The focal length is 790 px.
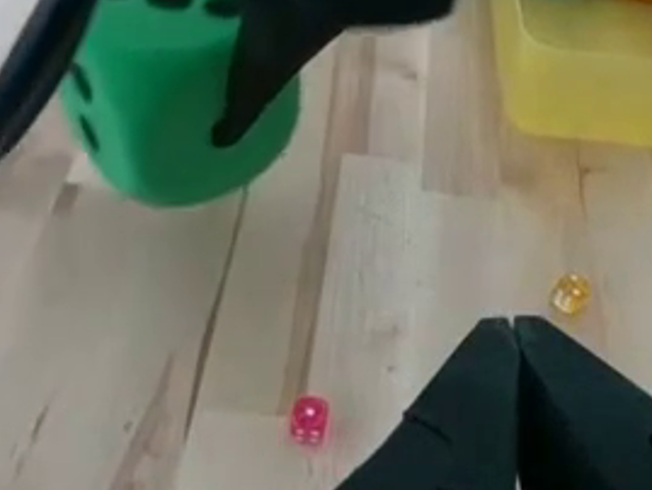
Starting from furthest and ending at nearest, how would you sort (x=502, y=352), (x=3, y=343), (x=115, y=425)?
(x=3, y=343) > (x=115, y=425) > (x=502, y=352)

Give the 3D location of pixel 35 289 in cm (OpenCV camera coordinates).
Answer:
(-12.4, 1.9, 36.3)

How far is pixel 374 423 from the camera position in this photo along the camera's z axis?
1.077ft

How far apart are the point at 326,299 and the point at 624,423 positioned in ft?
0.971

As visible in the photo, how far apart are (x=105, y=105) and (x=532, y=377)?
249mm

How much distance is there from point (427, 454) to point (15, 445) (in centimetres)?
28.6

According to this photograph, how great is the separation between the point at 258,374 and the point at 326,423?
0.127 feet

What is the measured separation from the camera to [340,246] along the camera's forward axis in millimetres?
385

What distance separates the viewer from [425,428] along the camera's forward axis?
0.072 metres

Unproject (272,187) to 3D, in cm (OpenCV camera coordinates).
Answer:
(-2.5, -2.9, 40.8)

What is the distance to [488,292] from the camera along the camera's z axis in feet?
1.220

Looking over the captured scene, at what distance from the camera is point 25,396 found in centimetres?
33.1

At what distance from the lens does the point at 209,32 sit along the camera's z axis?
0.969ft

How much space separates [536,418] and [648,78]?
366 millimetres

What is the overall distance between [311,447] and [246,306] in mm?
73

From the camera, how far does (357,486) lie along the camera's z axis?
0.208 ft

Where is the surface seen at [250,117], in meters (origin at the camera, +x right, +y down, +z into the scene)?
(-0.028, -0.050, 0.315)

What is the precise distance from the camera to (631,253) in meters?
0.391

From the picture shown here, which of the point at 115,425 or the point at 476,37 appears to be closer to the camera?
the point at 115,425

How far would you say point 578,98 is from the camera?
0.416m

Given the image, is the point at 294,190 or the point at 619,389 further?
the point at 294,190

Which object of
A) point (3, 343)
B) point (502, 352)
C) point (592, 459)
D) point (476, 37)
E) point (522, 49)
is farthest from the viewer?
point (476, 37)
